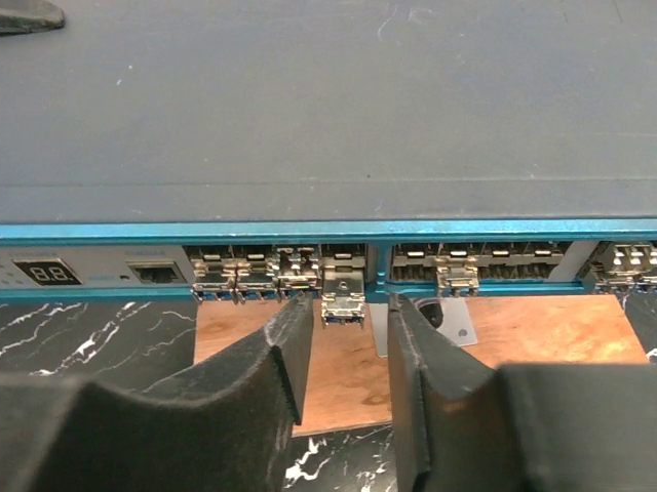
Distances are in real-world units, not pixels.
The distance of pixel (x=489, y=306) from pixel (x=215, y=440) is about 42.1 cm.
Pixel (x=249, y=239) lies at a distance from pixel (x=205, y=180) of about 2.7 cm.
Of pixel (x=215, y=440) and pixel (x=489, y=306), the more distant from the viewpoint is pixel (x=489, y=306).
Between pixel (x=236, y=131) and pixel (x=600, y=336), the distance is 42.5 cm.
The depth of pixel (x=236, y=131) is 15.8 cm.
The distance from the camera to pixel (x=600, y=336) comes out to 42.3 cm.
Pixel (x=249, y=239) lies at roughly 13.2 cm from the camera.
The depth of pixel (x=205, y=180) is 14.4 cm.
